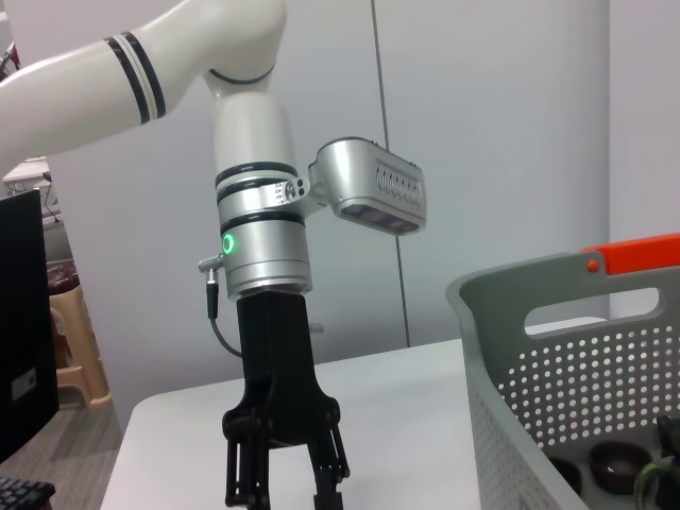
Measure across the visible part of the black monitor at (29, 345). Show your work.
True size ≈ 35.3 cm
Edges: (29, 192), (29, 439)
Size in pixels = 439 - 192 = 247 px
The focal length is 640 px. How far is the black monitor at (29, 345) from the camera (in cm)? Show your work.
Distance = focal length * true size / size in pixels = 640 * 35.3 / 247 = 91.5 cm
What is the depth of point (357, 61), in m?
0.723
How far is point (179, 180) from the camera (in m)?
0.751
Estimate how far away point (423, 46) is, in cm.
72.4
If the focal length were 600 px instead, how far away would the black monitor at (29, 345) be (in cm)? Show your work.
Distance = focal length * true size / size in pixels = 600 * 35.3 / 247 = 85.7 cm
